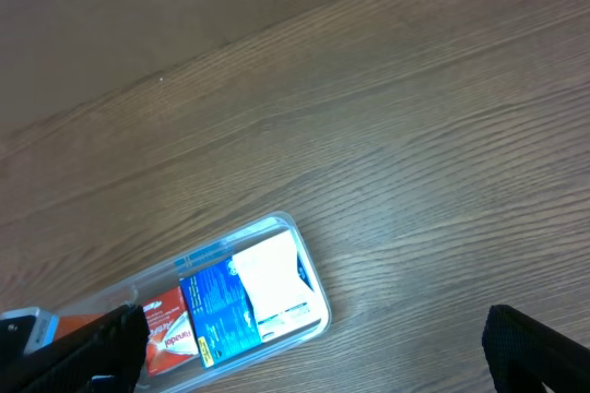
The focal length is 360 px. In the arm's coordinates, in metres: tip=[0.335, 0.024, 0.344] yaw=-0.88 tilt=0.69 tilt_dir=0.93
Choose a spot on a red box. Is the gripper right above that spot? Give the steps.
Red box: pixel (172, 348)
Where the gripper would land: (366, 290)
Offset right in the picture ≈ -0.238 m
Offset up in the picture ≈ -0.073 m
Picture right, in the arm's axes = (cos(yaw), sin(yaw)) = (cos(-0.88), sin(-0.88)) = (0.637, -0.771)
Picture up, in the arm's axes = (-sin(yaw), cos(yaw)) = (0.771, 0.637)
Move = offset right × picture right + offset up × picture up = -0.238 × (0.637, -0.771) + (-0.073) × (0.771, 0.637) = (-0.208, 0.137) m
Goal = tip + move = (0.335, 0.024) + (-0.208, 0.137) = (0.127, 0.161) m
Distance to move = √((-0.208)² + 0.137²) = 0.249 m
Lined up (within 0.02 m)? 0.249 ≥ 0.02, so no
